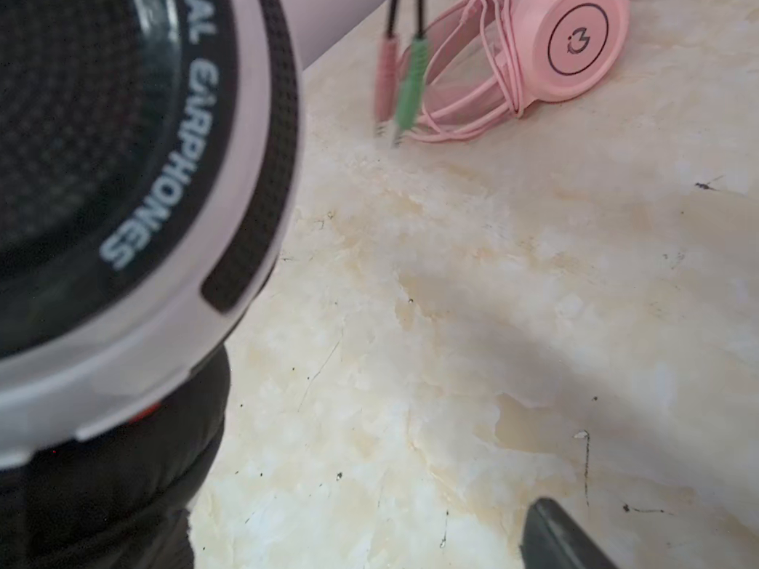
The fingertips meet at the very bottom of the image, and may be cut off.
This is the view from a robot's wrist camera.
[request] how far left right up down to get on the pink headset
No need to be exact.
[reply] 149 mm right, 71 mm up
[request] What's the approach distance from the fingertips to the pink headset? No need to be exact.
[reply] 340 mm
